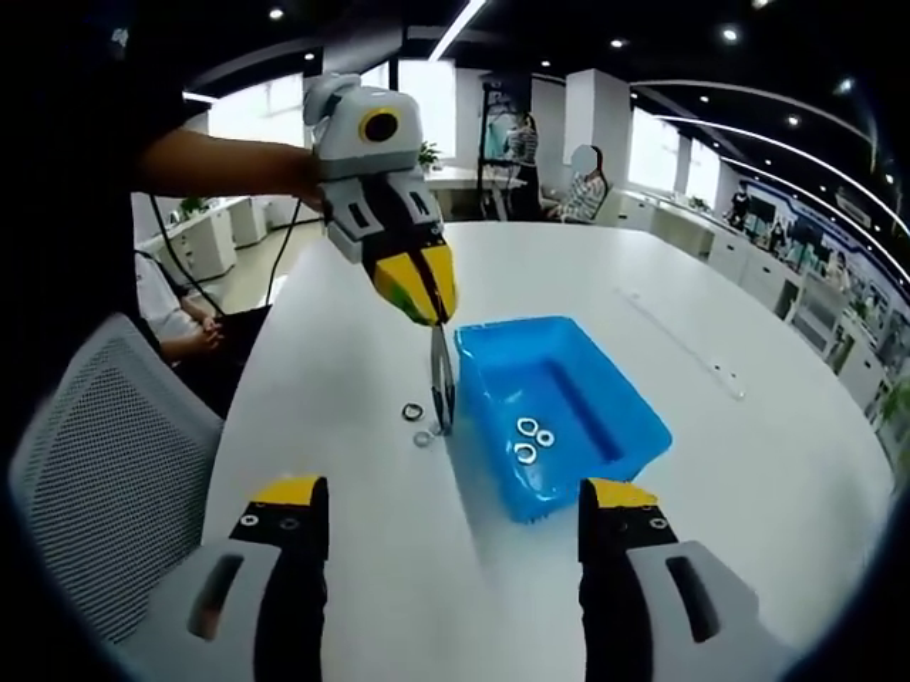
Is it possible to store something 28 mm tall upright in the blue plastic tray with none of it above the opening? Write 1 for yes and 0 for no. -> 1
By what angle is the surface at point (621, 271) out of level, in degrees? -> 0
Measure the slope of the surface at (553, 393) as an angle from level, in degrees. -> 1
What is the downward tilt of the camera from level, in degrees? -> 36
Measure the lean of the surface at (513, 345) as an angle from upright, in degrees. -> 9
